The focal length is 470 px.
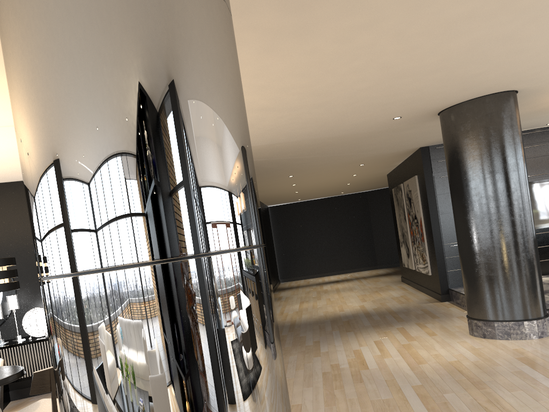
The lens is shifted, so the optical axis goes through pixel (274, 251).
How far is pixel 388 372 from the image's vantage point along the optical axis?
4.83m

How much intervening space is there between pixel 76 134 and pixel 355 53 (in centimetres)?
295

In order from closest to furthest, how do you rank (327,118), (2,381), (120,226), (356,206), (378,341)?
(120,226)
(2,381)
(327,118)
(378,341)
(356,206)

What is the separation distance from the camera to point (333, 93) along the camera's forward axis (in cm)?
428

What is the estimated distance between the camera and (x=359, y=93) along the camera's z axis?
442 cm

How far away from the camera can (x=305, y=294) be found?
40.7 feet

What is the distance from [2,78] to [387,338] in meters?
5.12

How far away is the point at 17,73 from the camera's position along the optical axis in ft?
3.17

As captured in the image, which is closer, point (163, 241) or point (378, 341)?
point (163, 241)

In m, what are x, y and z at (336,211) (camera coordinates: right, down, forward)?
(2.16, -1.41, 16.53)

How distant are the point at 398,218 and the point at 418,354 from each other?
6198 mm

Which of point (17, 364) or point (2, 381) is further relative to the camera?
point (17, 364)

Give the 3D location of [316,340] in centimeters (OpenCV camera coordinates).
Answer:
(60, 127, 678)

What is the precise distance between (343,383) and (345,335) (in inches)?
86.8

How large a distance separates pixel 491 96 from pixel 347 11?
10.4 ft

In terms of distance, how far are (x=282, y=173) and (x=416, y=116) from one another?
3521 millimetres

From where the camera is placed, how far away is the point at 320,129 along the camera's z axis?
566 cm

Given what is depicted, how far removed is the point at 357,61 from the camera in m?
3.57

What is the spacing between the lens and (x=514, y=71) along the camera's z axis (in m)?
4.46

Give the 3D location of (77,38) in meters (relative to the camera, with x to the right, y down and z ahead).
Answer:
(-0.36, -0.39, 0.87)

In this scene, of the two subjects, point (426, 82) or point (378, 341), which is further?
point (378, 341)

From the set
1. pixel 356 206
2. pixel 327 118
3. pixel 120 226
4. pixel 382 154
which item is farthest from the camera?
pixel 356 206

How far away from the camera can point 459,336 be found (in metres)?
5.81
